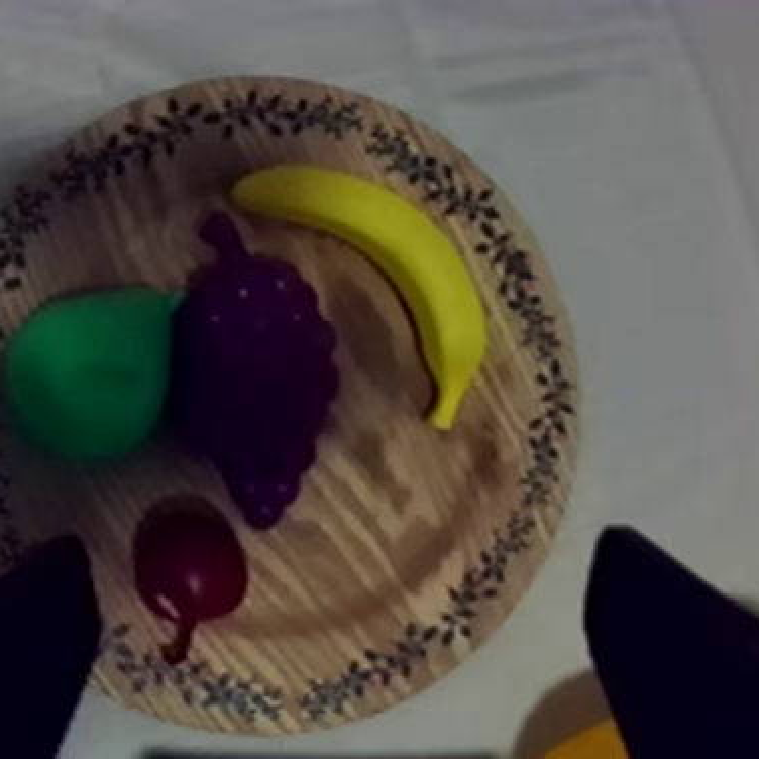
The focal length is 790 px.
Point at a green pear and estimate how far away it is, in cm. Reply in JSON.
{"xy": [85, 364], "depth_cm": 27.2}
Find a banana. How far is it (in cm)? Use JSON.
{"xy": [311, 196], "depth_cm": 33.2}
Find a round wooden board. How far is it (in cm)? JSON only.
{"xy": [400, 554], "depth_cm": 36.7}
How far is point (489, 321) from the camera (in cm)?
38.2
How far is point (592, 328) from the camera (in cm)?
41.4
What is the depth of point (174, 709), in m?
0.32
